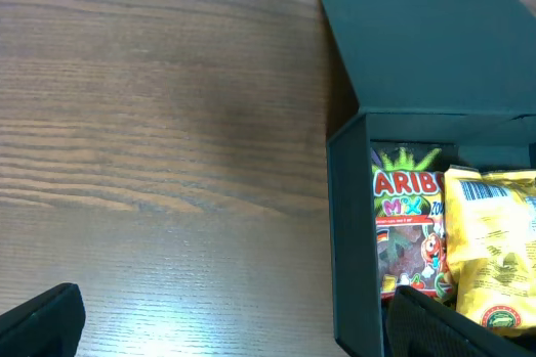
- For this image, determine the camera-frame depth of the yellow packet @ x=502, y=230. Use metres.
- about 0.266 meters
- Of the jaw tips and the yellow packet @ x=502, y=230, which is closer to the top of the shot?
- the yellow packet @ x=502, y=230
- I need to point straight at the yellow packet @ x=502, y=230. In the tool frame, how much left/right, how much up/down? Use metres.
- right: 0.218 meters and down: 0.079 meters
